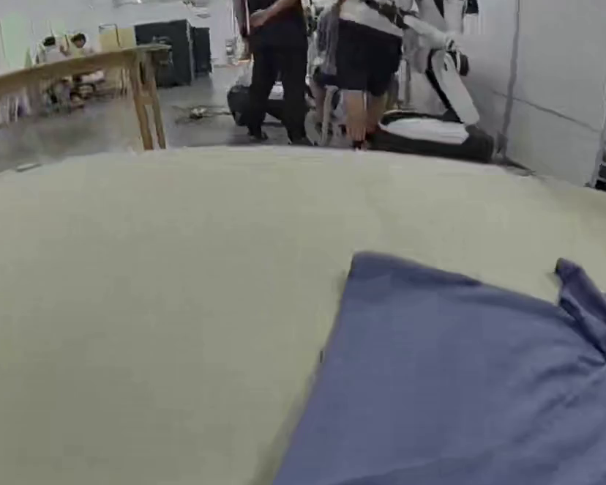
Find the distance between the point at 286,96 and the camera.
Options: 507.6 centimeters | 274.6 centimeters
274.6 centimeters
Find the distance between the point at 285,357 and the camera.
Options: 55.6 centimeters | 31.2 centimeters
31.2 centimeters
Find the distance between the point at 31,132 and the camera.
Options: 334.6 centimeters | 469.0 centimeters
469.0 centimeters
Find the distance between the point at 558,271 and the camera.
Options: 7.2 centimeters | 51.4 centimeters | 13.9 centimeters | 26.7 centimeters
51.4 centimeters
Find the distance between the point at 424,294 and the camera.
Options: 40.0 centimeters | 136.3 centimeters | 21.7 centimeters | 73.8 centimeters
40.0 centimeters
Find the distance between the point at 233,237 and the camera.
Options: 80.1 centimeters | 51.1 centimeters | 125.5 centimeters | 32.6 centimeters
51.1 centimeters
